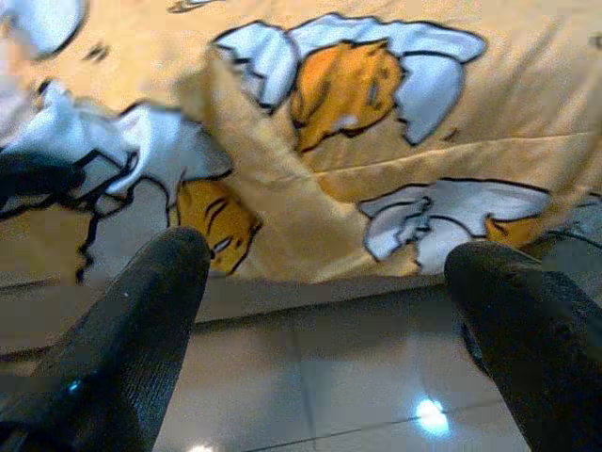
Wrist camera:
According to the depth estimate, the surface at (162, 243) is 8.8cm from the camera.
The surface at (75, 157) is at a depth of 29.0cm.
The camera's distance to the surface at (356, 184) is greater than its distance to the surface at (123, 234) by 15.6cm.
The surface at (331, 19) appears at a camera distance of 46.5cm.
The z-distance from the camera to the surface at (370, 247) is 56.6cm.
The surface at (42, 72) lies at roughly 39.9cm from the camera.
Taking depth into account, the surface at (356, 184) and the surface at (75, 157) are 33.6cm apart.
